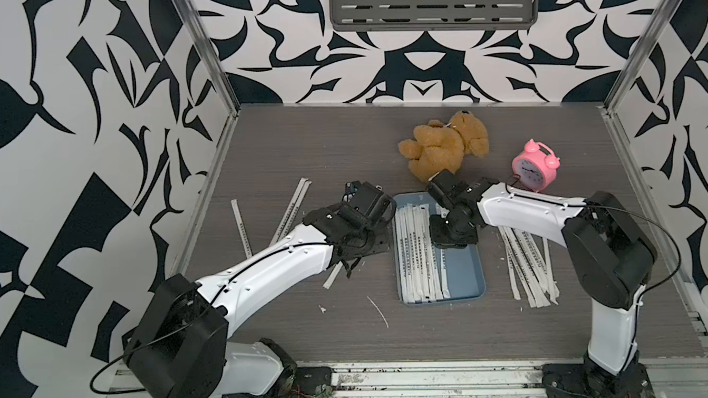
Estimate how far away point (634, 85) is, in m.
1.18
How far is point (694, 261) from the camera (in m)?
0.94
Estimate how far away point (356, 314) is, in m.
0.85
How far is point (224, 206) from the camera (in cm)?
101.0
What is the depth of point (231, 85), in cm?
120.8
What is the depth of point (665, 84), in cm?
104.0
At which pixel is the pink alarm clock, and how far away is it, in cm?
(536, 161), 98.1 cm
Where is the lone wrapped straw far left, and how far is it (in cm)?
(235, 207), 100.2 cm
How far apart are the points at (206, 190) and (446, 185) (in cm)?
70.8
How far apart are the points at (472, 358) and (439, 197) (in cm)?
32.6
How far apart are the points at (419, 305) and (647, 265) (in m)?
0.48
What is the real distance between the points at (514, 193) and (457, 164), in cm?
38.9
